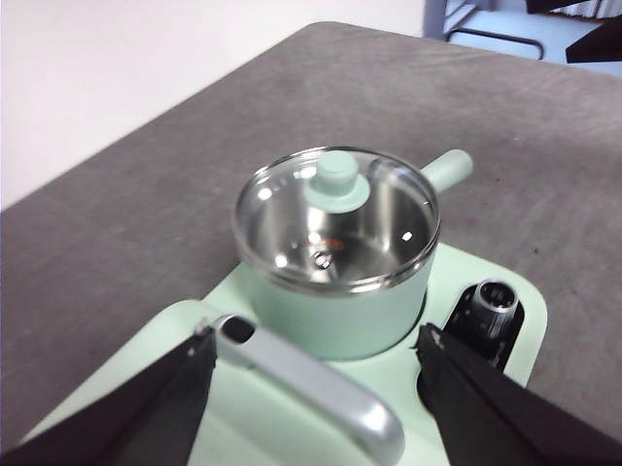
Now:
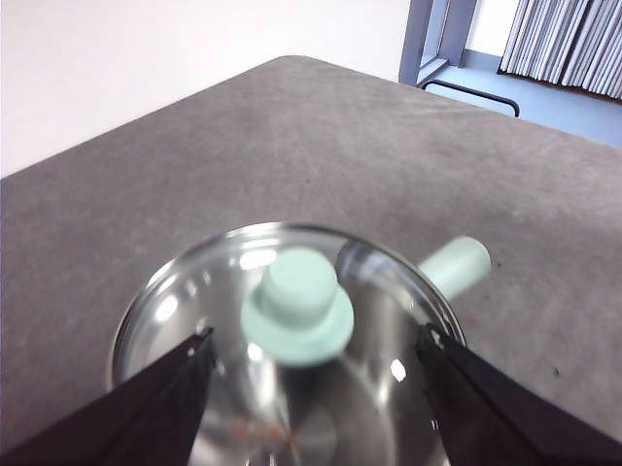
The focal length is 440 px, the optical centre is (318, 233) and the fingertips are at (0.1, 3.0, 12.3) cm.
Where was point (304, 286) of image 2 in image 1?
[340, 168]
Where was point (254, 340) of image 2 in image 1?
[312, 204]
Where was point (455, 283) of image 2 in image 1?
[446, 180]
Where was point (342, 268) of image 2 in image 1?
[365, 170]
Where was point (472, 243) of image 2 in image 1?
[460, 153]
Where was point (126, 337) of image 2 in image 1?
[243, 203]
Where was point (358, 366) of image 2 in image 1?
[372, 238]
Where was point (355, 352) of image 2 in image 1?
[371, 231]
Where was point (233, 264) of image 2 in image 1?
[297, 175]
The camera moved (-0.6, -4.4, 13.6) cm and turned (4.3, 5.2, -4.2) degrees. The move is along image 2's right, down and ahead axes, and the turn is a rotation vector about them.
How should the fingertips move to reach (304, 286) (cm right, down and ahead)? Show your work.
Match in image 1: (340, 168)
Lens distortion: small
Corrected for the turn = (340, 168) rotated by (-4.3, -5.2, 4.2) degrees = (303, 202)
Disparity in y = 202 - 286 = -84 px
Pixels from centre = 202 - 233 = -31 px
Depth = (focal length × move down - pixels from centre × move ahead) / disparity = (440 × (-4.4) - (-31) × 13.6) / (-84) = (-1936 - (-421.6)) / (-84) = -1514.4 / (-84) = 18.0 cm
Right of the camera = (x - centre x) × depth / focal length = (304 - 318) × 18.0 / 440 = -0.6 cm
Down from the camera = (y - centre y) × depth / focal length = (286 - 233) × 18.0 / 440 = 2.2 cm
Offset = (right, down, depth) - fingertips = (-0.6, 2.2, 18.0) - (0.1, 3.0, 12.3) = (-0.7, -0.8, 5.7) cm
Would the fingertips close on that exact spot? no
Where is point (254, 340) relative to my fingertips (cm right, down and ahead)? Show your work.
Match in image 1: (312, 204)
Lens distortion: small
Corrected for the turn = (312, 204) rotated by (-4.3, -5.2, 4.2) degrees = (273, 235)
Disparity in y = 235 - 340 = -105 px
Pixels from centre = 235 - 233 = 2 px
Depth = (focal length × move down - pixels from centre × move ahead) / disparity = (440 × (-4.4) - 2 × 13.6) / (-105) = (-1936 - 27.2) / (-105) = -1963.2 / (-105) = 18.7 cm
Right of the camera = (x - centre x) × depth / focal length = (254 - 318) × 18.7 / 440 = -2.7 cm
Down from the camera = (y - centre y) × depth / focal length = (340 - 233) × 18.7 / 440 = 4.5 cm
Offset = (right, down, depth) - fingertips = (-2.7, 4.5, 18.7) - (0.1, 3.0, 12.3) = (-2.8, 1.5, 6.4) cm
Would the fingertips close on that exact spot? no
